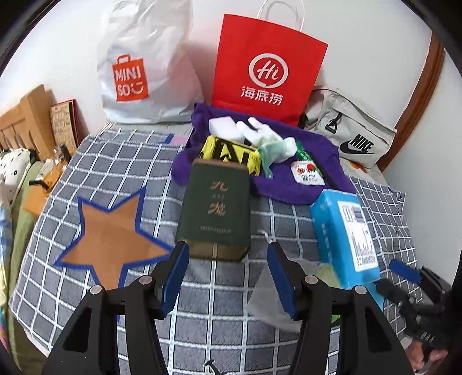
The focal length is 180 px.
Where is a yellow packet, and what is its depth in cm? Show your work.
Pixel: (231, 154)
Endpoints: (203, 145), (261, 164)
Span in pixels = sqrt((261 - 203)**2 + (164 - 145)**2) = 61 px
Actual span ~ 10.2 cm
Distance from the camera = focal length * actual span / span in pixels = 180 * 10.2 / 61 = 30.1 cm
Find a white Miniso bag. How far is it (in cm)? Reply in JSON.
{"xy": [144, 72], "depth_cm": 23.2}
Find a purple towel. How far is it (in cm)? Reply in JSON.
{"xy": [294, 185], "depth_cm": 27.1}
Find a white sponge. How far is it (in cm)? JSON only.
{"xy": [222, 127], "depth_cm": 33.4}
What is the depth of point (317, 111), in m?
0.384
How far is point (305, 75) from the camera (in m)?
0.291
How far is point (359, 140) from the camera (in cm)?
37.4
